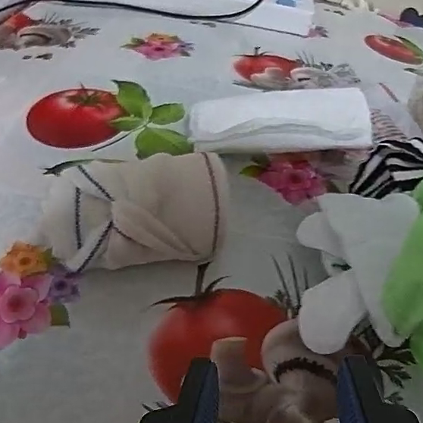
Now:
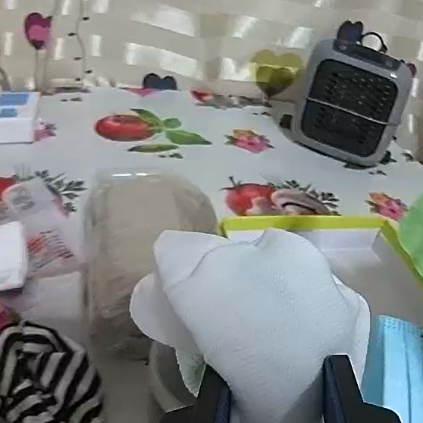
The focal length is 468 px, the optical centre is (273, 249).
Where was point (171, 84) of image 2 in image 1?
out of view
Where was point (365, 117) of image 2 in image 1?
out of view
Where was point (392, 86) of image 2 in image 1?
out of view
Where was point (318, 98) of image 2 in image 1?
out of view
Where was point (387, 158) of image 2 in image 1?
out of view
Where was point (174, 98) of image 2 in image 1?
out of view
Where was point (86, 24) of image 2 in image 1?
out of view
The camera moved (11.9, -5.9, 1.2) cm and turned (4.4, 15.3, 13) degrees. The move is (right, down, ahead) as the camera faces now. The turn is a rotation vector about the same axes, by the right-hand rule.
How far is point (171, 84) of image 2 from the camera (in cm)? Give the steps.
Same point in image 1: out of view, so can't triangulate
Depth: about 58.0 cm
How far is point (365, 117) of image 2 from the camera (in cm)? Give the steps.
Same point in image 1: out of view, so can't triangulate
Depth: about 50.2 cm
